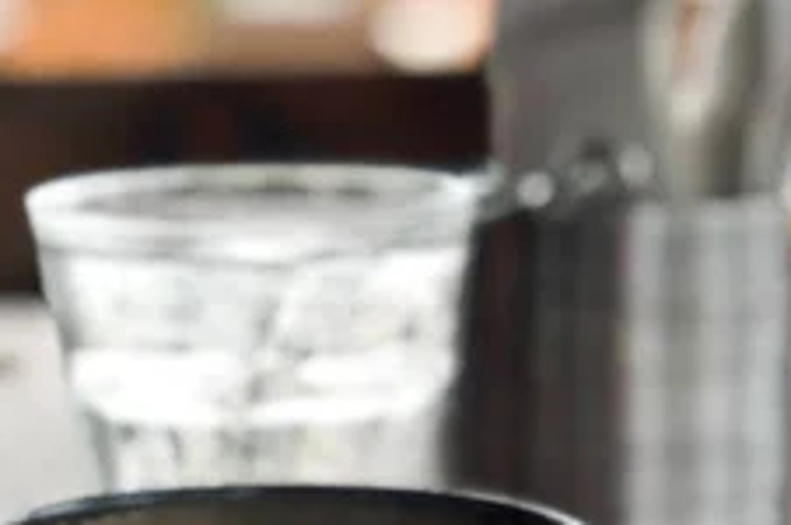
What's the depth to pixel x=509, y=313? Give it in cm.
93.3 cm

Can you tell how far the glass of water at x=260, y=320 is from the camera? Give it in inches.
35.5 in

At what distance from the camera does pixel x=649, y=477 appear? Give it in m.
0.926 m

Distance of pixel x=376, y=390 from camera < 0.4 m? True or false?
false

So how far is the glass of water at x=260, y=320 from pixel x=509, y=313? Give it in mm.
61 mm

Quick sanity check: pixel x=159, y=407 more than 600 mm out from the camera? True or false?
true

